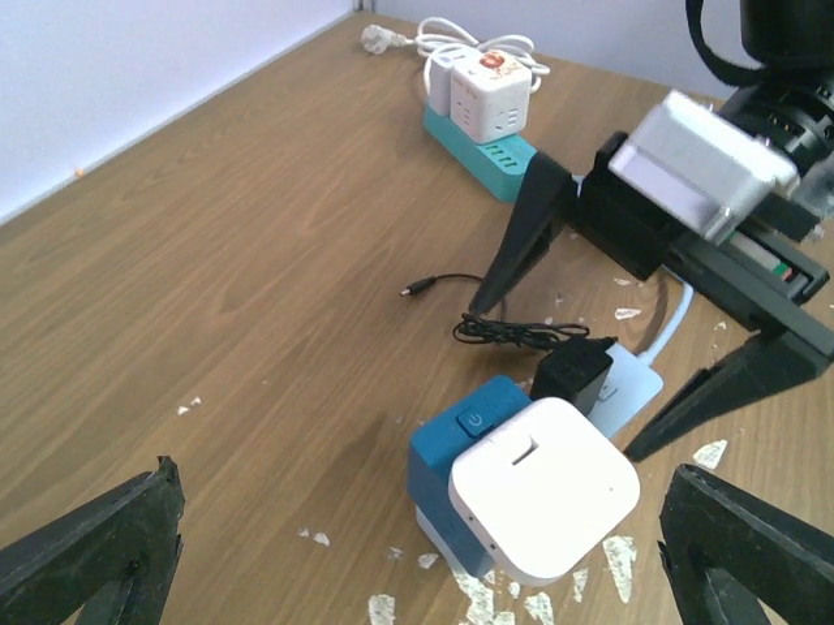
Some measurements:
> Reading the photo as a north-up map, which of the plug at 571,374 or the teal socket strip would you reach first when walking in from its southern edge?
a) the teal socket strip
b) the plug
b
> To move the plug closer to the middle of the picture, which way would it have to go, left or right?
a) left
b) right
a
> Which of the plug or the white socket block at 490,83 could the wrist camera touch with a shorter straight move?
a) the white socket block
b) the plug
b
> Scanning this photo from bottom to top, which of the teal socket strip or the plug do you reach last?
a) the plug
b) the teal socket strip
b
> Which vertical rule-of-thirds line is the plug nearer to: left or right?
a) right
b) left
a
